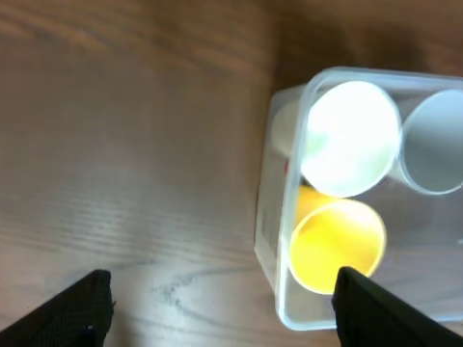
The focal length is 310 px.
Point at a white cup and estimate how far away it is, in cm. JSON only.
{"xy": [447, 147], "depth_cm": 23.1}
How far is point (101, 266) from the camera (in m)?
0.29
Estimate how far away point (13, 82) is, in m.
0.24
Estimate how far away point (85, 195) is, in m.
0.28
